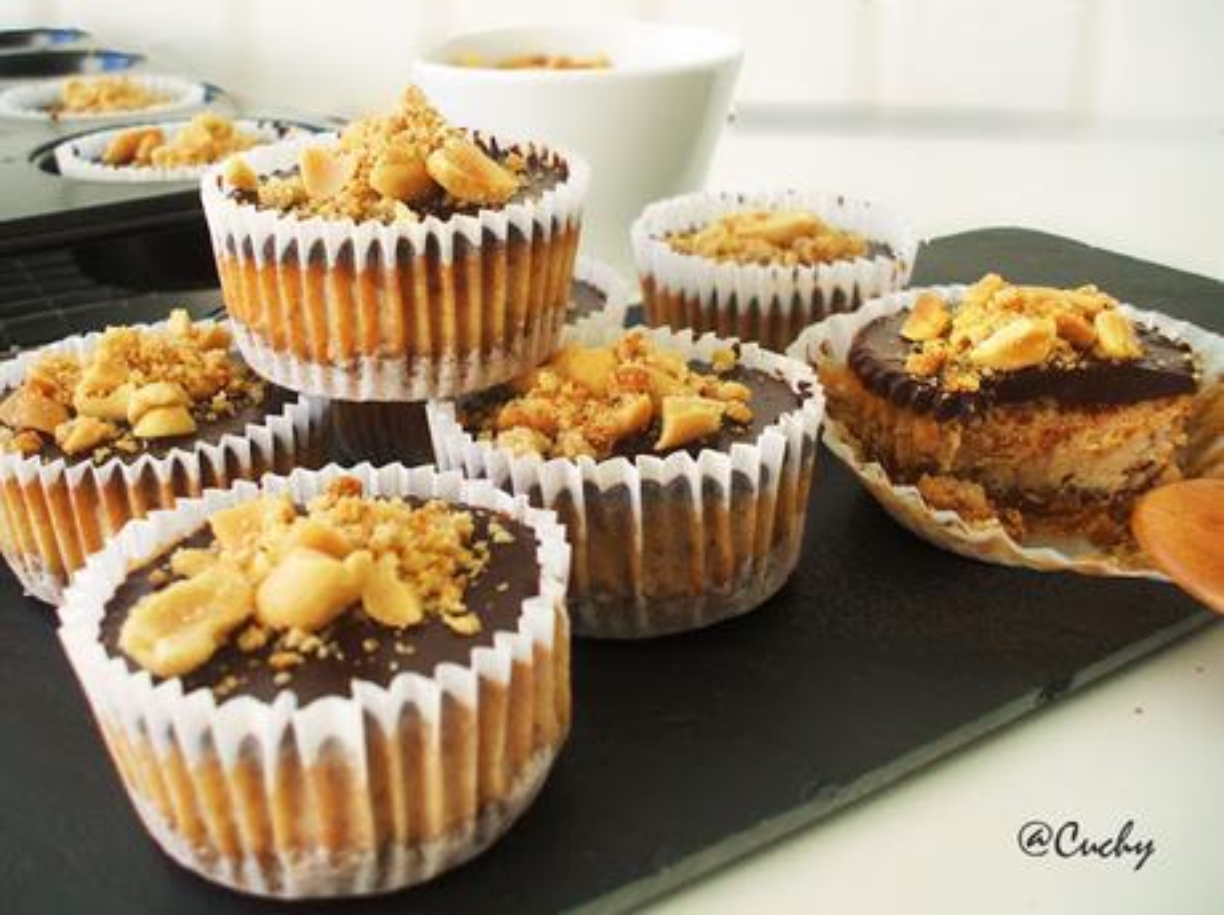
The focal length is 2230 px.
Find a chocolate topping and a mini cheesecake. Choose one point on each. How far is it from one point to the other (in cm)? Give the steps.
Chocolate topping: pixel (357, 629), depth ~ 32.0 cm
Mini cheesecake: pixel (328, 674), depth ~ 31.3 cm
Difference in the image plane ~ 0.7 cm
Depth difference = 32.0 - 31.3 = 0.7 cm
Straight-line distance = sqrt(difference in the image plane**2 + depth difference**2) = sqrt(0.7**2 + 0.7**2) = 1.0 cm
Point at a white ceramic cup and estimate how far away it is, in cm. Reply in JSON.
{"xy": [600, 107], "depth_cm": 54.3}
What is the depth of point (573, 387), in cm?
39.7
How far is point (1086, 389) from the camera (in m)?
0.423
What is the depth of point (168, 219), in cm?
50.1
